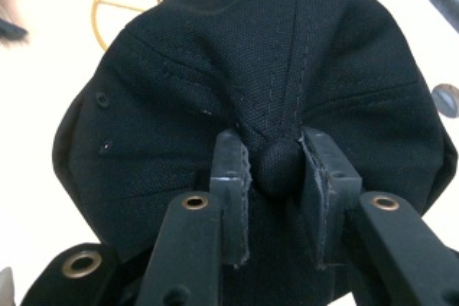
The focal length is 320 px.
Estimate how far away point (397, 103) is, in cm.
12.7
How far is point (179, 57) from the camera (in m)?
0.115
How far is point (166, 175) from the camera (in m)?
0.116
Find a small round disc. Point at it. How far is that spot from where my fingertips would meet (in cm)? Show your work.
Where the fingertips would meet: at (268, 150), depth ≈ 11.2 cm
Small round disc: at (449, 98), depth ≈ 39.8 cm
Forward = object depth - fingertip depth = 39.8 - 11.2 = 28.6 cm
Right of the fingertips ≈ 25.5 cm
Down from the fingertips ≈ -4.9 cm
Distance = √(forward² + right² + down²) = √(28.6² + 25.5² + (-4.9)²) = 38.6 cm
